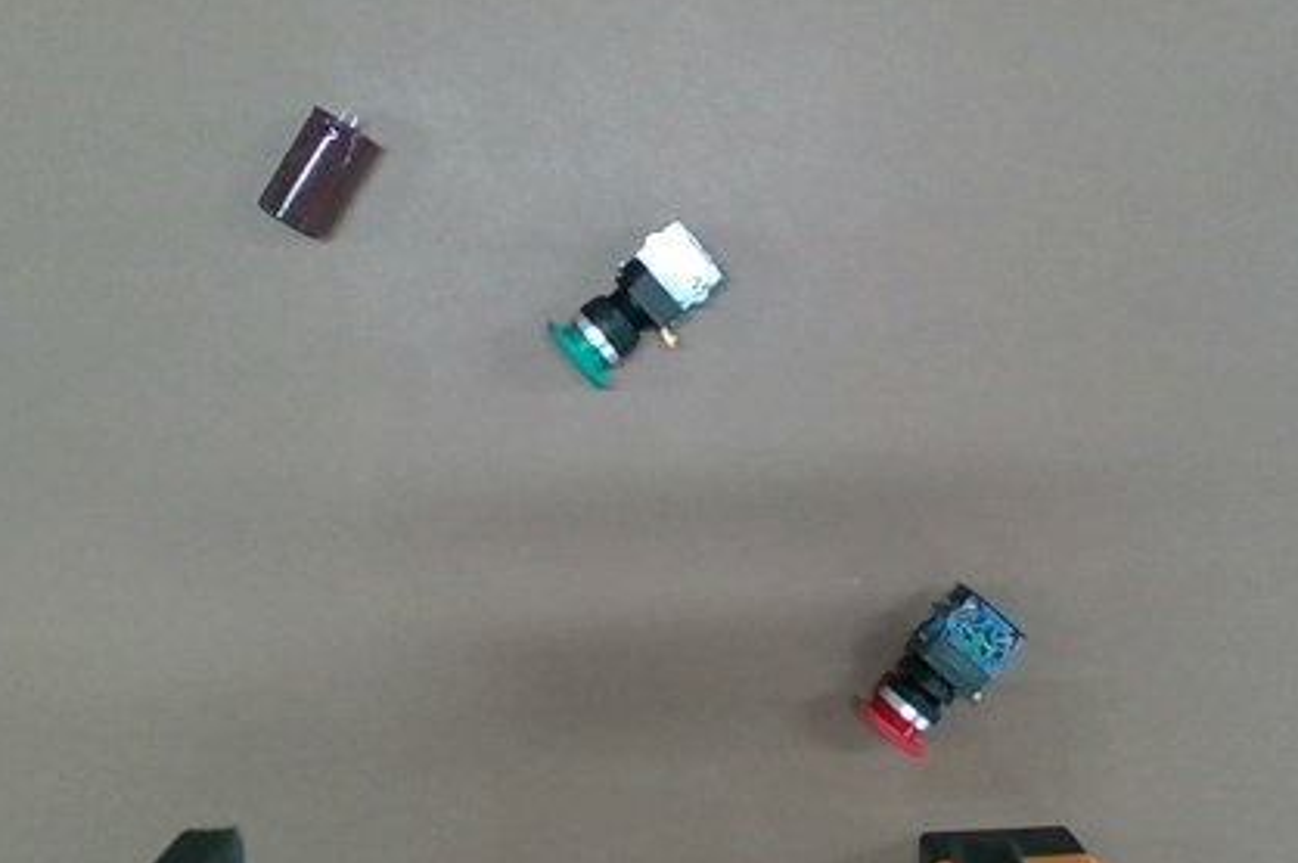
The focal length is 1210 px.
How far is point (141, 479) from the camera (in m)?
0.56
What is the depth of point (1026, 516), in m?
0.57
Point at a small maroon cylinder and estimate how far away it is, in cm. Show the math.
Pixel: (330, 156)
Opposite edges: (289, 224), (353, 121)
Apparent size = √((353 - 289)² + (224 - 121)²) = 121 px
Real size ≈ 5.3 cm
Depth = focal length × real size / apparent size = 1210 × 5.3 / 121 = 53.0 cm
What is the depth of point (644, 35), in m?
0.54
